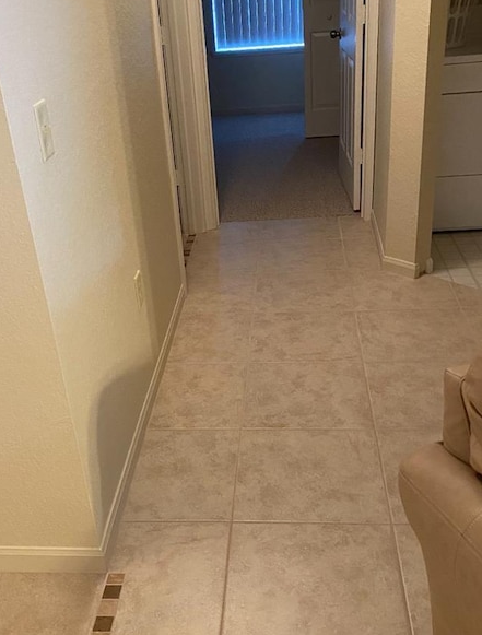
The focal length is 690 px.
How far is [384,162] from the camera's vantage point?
346cm

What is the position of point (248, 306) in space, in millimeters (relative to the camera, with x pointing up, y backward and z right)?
(48, -3161, 34)

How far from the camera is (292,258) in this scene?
143 inches

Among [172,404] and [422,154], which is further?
[422,154]

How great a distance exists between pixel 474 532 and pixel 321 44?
17.2 ft

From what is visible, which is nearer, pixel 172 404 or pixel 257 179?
pixel 172 404

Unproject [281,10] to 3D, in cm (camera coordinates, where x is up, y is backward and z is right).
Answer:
(290, -671, 38)

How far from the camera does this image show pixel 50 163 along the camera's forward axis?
1578mm

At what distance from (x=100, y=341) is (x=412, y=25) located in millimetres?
1956

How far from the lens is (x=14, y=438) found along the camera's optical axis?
166 centimetres

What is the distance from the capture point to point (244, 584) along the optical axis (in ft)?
5.65

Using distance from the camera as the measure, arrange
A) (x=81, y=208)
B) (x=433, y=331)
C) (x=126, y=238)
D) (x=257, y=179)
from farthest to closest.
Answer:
1. (x=257, y=179)
2. (x=433, y=331)
3. (x=126, y=238)
4. (x=81, y=208)

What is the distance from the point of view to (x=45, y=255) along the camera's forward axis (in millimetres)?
1500

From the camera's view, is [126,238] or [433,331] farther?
[433,331]

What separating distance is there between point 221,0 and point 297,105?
3.92 ft

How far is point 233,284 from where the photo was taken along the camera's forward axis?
3.38m

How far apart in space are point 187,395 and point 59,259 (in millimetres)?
1053

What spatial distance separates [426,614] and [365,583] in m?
0.17

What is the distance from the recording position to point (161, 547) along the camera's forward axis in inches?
73.1

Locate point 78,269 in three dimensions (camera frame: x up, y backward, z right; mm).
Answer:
(120, -1730, -411)

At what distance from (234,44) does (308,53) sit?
4.91 ft

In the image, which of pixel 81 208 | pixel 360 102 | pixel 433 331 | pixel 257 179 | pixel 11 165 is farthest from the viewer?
pixel 257 179

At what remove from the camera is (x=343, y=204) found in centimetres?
429
